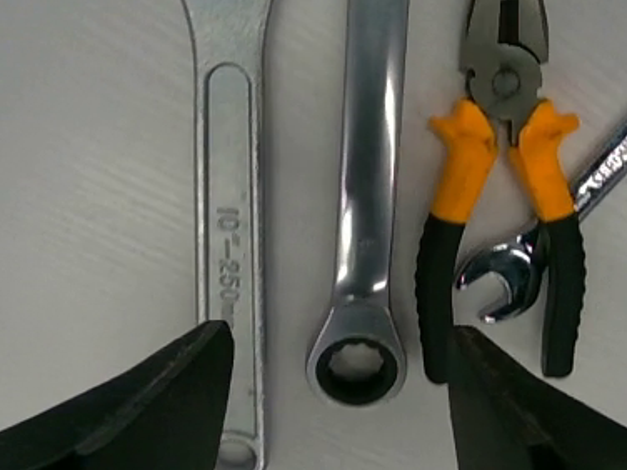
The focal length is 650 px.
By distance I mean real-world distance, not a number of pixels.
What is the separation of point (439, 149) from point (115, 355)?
0.135 m

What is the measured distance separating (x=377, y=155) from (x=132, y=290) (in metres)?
0.096

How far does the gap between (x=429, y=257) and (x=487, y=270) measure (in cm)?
2.5

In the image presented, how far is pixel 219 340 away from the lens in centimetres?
14.1

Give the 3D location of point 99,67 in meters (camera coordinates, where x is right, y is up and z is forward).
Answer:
(-0.064, 0.050, 0.202)

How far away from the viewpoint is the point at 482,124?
192mm

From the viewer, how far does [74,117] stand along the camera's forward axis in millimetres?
208

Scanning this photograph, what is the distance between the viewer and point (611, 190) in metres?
0.208

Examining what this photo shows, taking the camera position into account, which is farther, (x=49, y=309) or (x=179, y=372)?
(x=49, y=309)

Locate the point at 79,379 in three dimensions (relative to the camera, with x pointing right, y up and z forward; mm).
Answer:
(-85, -53, 241)

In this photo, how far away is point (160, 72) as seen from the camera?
202mm

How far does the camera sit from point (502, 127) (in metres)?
0.202

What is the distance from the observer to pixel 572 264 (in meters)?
0.203

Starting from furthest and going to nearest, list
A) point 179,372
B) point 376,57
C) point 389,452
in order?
point 389,452 > point 376,57 > point 179,372

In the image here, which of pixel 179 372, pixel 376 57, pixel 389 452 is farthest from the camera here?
pixel 389 452

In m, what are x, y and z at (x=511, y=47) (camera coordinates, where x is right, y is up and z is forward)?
(0.057, 0.054, 0.187)

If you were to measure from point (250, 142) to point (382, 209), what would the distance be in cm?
4.6

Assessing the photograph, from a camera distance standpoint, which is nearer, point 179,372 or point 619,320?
point 179,372

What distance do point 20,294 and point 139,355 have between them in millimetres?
45

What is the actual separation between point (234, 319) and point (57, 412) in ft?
0.437

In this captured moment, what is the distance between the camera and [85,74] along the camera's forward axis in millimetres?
203

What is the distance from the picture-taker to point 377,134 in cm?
20.2
